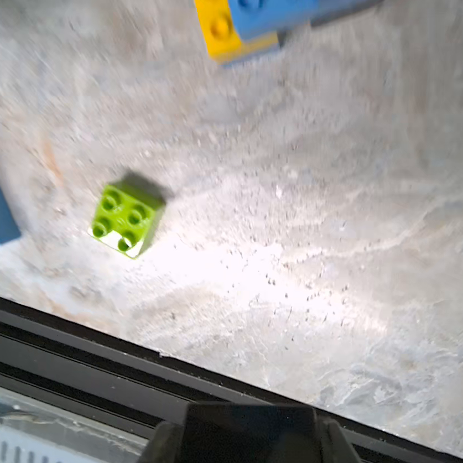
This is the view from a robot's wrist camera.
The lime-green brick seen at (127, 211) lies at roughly 21 cm from the camera.
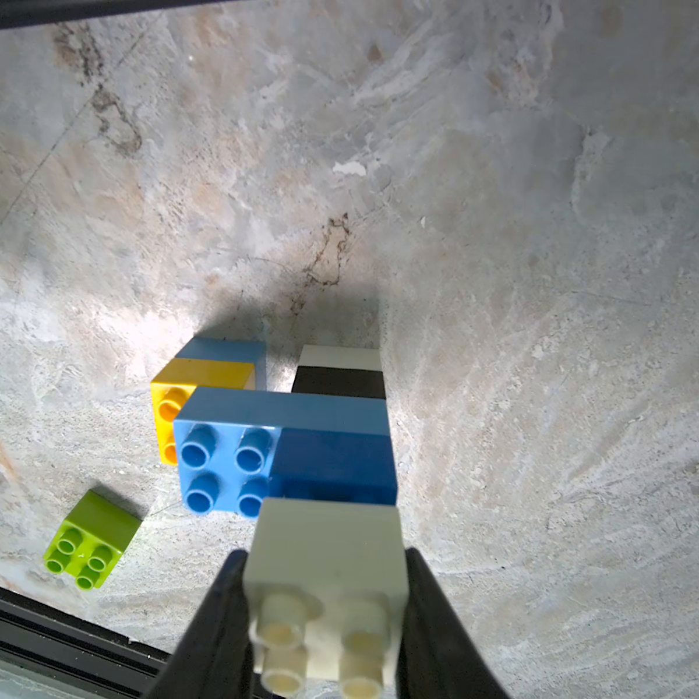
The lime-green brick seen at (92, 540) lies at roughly 19 cm from the camera.
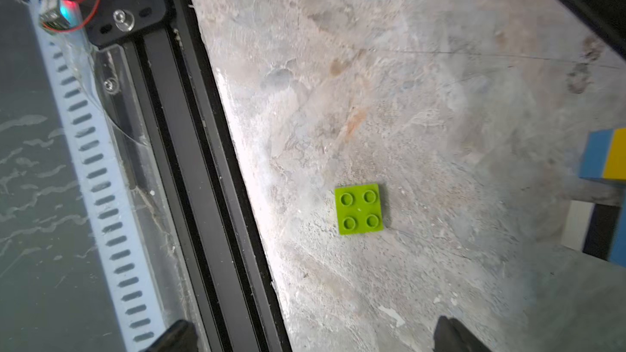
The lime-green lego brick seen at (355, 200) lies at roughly 21 cm from the camera.
